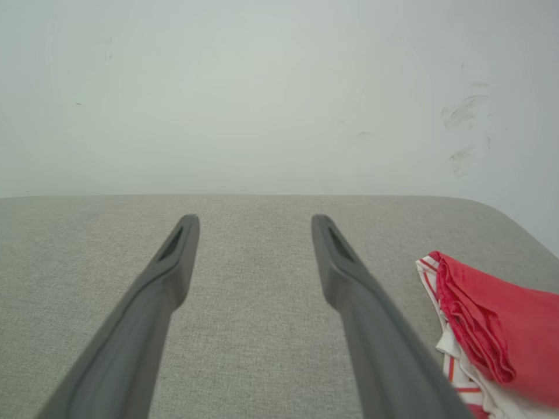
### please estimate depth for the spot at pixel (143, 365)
roughly 5.8 cm

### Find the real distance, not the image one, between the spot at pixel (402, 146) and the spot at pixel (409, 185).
roughly 9.8 cm

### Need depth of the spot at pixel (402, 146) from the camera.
roughly 64.0 cm

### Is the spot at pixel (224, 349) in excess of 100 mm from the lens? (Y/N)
Y

